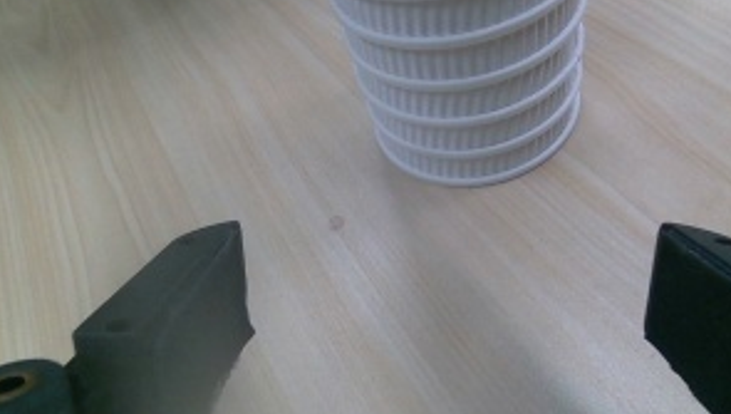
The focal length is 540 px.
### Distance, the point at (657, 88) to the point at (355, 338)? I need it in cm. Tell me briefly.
Around 14.4 cm, point to point.

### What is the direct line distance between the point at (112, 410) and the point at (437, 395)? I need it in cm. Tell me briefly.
Approximately 10.1 cm.

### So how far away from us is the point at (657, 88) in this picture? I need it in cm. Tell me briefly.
Roughly 19.6 cm.

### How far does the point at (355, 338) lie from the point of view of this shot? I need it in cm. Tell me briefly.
That's 16.6 cm.

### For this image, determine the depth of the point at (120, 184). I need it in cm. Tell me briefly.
Maybe 23.8 cm.

